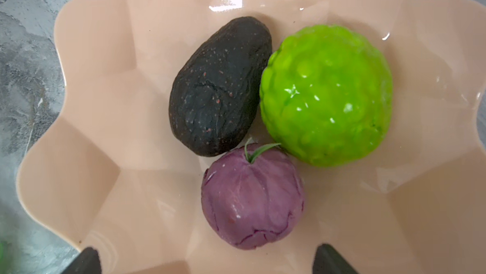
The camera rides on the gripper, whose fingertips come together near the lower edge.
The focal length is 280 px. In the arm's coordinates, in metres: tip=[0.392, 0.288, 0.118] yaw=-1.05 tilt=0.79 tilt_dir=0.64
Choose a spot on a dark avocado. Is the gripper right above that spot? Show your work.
Dark avocado: pixel (213, 101)
Going straight down, the gripper lands at: (222, 241)
Gap right in the picture ≈ -0.003 m
Gap up in the picture ≈ 0.071 m
Picture right, in the arm's axes = (cos(yaw), sin(yaw)) = (cos(-1.05), sin(-1.05)) = (0.498, -0.867)
Picture up, in the arm's axes = (-sin(yaw), cos(yaw)) = (0.867, 0.498)
Move = gap right * picture right + gap up * picture up = -0.003 * (0.498, -0.867) + 0.071 * (0.867, 0.498) = (0.060, 0.038) m
New position = tip + move = (0.392, 0.288) + (0.060, 0.038) = (0.452, 0.326) m
Distance to move = sqrt(0.060^2 + 0.038^2) = 0.071 m
Lined up (within 0.02 m)? 0.071 >= 0.02, so no
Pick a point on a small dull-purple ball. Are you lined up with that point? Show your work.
Small dull-purple ball: pixel (252, 195)
Going straight down, the gripper lands at: (222, 241)
Gap right in the picture ≈ 0.017 m
Gap up in the picture ≈ 0.022 m
Picture right, in the arm's axes = (cos(yaw), sin(yaw)) = (cos(-1.05), sin(-1.05)) = (0.498, -0.867)
Picture up, in the arm's axes = (-sin(yaw), cos(yaw)) = (0.867, 0.498)
Move = gap right * picture right + gap up * picture up = 0.017 * (0.498, -0.867) + 0.022 * (0.867, 0.498) = (0.028, -0.004) m
New position = tip + move = (0.392, 0.288) + (0.028, -0.004) = (0.420, 0.284) m
Distance to move = sqrt(0.028^2 + (-0.004)^2) = 0.028 m
Lined up (within 0.02 m)? 0.028 >= 0.02, so no
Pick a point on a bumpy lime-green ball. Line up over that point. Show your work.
Bumpy lime-green ball: pixel (326, 91)
Going straight down, the gripper lands at: (222, 241)
Gap right in the picture ≈ 0.054 m
Gap up in the picture ≈ 0.066 m
Picture right, in the arm's axes = (cos(yaw), sin(yaw)) = (cos(-1.05), sin(-1.05)) = (0.498, -0.867)
Picture up, in the arm's axes = (-sin(yaw), cos(yaw)) = (0.867, 0.498)
Move = gap right * picture right + gap up * picture up = 0.054 * (0.498, -0.867) + 0.066 * (0.867, 0.498) = (0.084, -0.014) m
New position = tip + move = (0.392, 0.288) + (0.084, -0.014) = (0.476, 0.274) m
Distance to move = sqrt(0.084^2 + (-0.014)^2) = 0.085 m
Lined up to begin with (within 0.02 m)? 0.085 >= 0.02, so no
